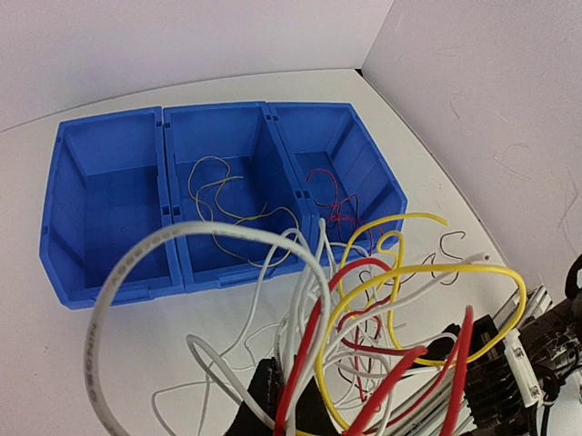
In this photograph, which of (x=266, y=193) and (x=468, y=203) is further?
(x=468, y=203)

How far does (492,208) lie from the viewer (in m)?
0.593

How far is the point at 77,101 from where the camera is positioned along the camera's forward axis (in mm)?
494

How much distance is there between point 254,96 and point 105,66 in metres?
0.313

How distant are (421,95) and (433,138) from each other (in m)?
0.110

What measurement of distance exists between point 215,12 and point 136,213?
15.54 inches

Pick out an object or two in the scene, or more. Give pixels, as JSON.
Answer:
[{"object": "cables", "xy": [364, 309]}]

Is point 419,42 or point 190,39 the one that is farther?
point 419,42

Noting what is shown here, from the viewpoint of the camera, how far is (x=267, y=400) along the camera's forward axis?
0.245 feet

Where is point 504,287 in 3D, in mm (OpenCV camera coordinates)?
(459, 154, 515)

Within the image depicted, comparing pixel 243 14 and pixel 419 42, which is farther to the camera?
pixel 419 42

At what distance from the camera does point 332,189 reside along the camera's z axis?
53.0 cm

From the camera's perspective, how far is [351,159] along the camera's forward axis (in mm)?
506

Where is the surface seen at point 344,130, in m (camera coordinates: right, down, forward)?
(0.106, -0.142, 0.512)

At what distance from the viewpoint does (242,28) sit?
552 millimetres

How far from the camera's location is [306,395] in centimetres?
7.0

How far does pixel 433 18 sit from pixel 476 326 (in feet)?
2.245

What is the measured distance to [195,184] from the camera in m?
0.467
